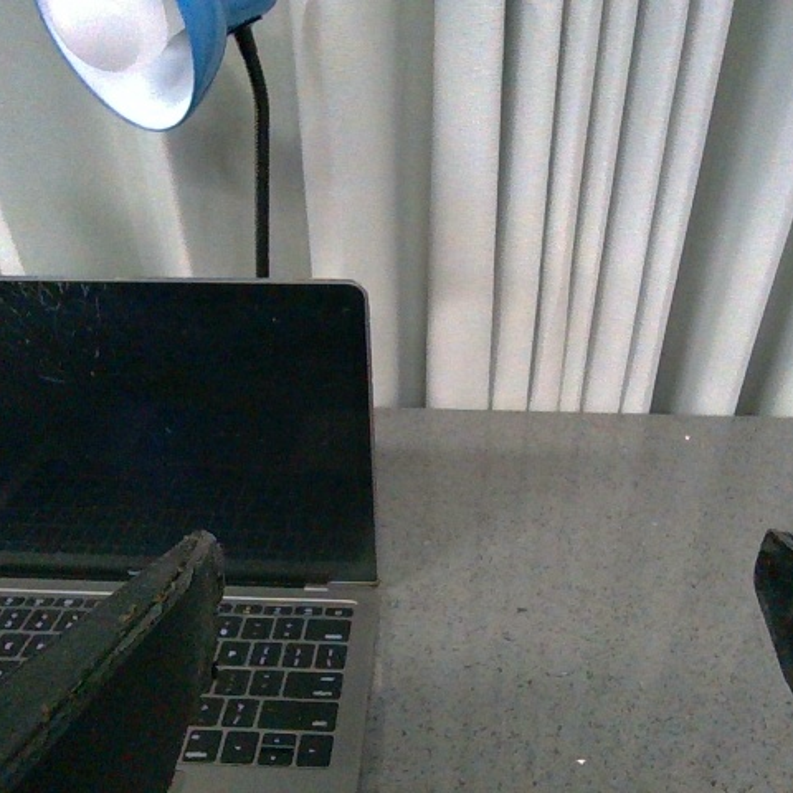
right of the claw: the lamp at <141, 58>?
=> nope
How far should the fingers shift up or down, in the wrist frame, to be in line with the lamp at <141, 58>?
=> I'd say 2.2 inches up.
